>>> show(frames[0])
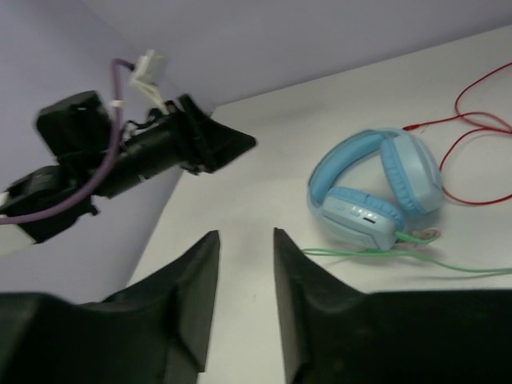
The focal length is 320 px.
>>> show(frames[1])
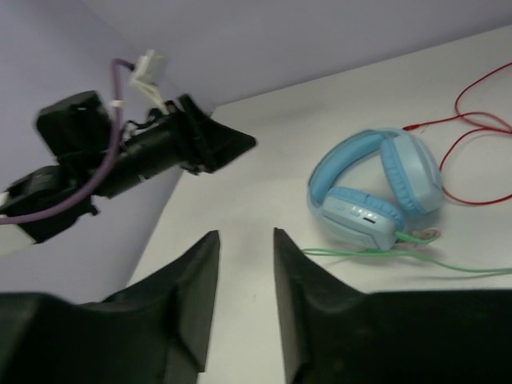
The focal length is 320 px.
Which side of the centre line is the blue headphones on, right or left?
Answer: right
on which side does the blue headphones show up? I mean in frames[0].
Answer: right
